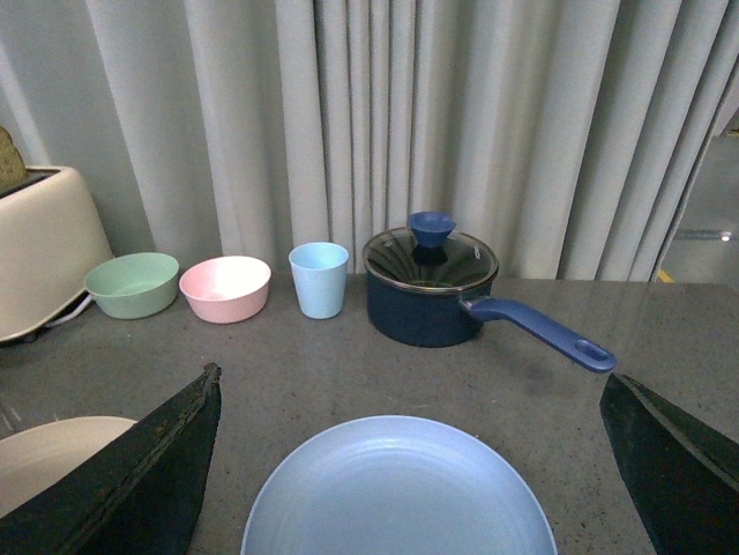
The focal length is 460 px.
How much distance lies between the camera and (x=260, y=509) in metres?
0.335

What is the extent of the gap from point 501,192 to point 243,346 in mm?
415

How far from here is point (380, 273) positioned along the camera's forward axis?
540 mm

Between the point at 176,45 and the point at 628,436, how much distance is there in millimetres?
654

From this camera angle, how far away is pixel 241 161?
2.023ft

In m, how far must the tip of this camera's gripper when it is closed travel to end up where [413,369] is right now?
0.423

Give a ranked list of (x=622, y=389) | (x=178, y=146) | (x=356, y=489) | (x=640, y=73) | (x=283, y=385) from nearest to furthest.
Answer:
(x=622, y=389) < (x=356, y=489) < (x=283, y=385) < (x=640, y=73) < (x=178, y=146)

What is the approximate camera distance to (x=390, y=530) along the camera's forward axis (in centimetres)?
34.8

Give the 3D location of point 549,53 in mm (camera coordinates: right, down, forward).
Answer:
(223, -285, 567)

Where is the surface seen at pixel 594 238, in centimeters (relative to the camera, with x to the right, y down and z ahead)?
(32.6, -6.5, 66.5)

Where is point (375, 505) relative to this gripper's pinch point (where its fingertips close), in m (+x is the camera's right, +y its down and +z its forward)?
(-0.003, 0.155, 0.265)

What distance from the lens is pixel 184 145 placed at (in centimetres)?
63.6

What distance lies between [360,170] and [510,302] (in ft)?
0.886

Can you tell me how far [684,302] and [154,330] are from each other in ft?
2.361

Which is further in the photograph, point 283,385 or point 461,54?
point 461,54

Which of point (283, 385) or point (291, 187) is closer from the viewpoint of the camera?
point (283, 385)

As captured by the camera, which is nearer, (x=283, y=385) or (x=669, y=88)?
(x=283, y=385)

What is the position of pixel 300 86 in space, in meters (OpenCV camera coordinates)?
(-0.083, -0.237, 0.552)

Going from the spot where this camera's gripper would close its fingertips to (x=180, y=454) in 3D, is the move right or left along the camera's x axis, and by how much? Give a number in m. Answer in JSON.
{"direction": "left", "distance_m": 0.041}

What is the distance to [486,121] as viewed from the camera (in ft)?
1.918

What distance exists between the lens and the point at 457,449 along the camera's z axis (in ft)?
1.303

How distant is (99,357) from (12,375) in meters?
0.088

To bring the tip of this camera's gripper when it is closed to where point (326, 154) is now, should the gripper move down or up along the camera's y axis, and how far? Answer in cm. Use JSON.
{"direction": "up", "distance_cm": 19.6}

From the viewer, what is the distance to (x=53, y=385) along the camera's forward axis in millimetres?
488

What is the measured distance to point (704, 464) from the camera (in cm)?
7.3

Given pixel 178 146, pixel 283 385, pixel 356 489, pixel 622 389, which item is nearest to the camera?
pixel 622 389
